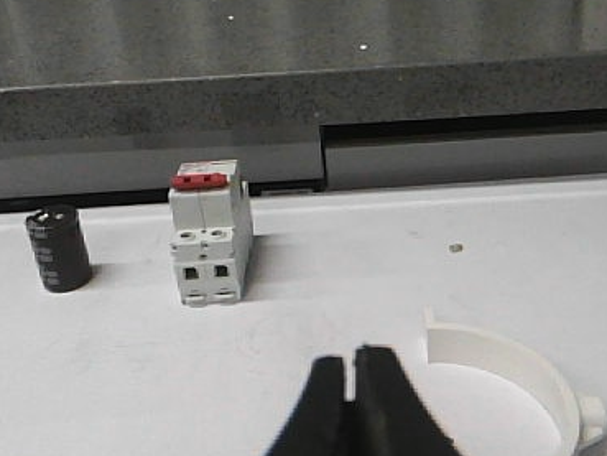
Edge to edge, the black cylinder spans 2.8 cm.
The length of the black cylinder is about 5.3 cm.
